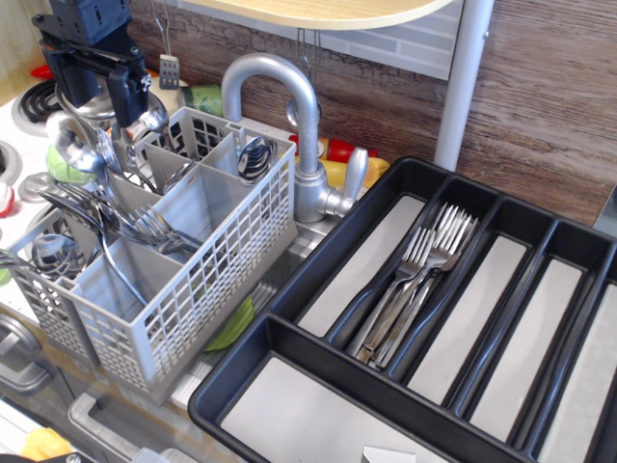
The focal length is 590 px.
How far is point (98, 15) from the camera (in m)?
0.406
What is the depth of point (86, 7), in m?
0.394
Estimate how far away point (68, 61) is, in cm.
44.5
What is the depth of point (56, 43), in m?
0.437
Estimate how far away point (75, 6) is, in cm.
38.8
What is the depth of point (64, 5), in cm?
39.2
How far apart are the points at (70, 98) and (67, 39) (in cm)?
6.0
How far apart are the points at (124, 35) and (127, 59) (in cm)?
2.8
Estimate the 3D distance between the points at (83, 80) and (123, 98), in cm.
6.7
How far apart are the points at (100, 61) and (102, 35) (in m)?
0.021
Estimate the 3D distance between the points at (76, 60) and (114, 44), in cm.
4.6
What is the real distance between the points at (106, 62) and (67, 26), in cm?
3.5
